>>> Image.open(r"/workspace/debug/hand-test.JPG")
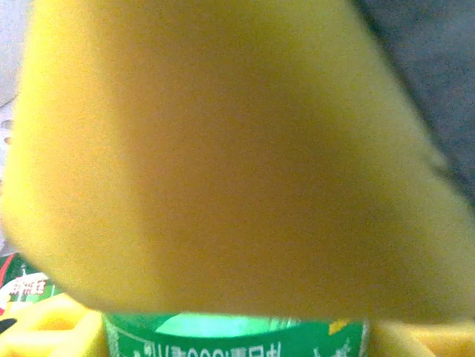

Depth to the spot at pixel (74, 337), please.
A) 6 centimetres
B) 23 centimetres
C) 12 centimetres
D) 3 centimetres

A

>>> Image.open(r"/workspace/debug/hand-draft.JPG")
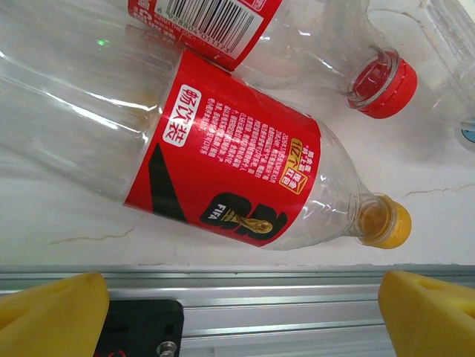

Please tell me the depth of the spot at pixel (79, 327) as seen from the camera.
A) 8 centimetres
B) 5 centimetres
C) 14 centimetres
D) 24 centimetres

A

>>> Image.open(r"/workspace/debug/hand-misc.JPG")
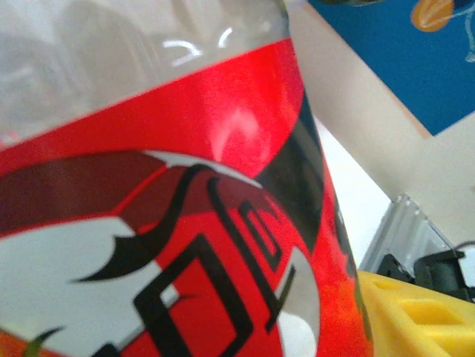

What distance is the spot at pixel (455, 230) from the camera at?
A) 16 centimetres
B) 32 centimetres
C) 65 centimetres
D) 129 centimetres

C

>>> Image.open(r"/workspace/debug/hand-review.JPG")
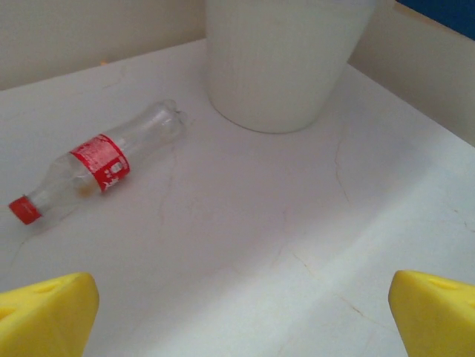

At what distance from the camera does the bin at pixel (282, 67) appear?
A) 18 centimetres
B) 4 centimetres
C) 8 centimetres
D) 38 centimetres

D

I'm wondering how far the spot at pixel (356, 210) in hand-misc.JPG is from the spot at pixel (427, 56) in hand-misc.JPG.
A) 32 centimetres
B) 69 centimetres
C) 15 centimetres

A

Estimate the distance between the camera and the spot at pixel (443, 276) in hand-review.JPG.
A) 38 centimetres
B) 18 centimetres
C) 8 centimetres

A

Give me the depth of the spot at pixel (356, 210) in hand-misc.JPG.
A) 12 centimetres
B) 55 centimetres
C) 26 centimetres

B

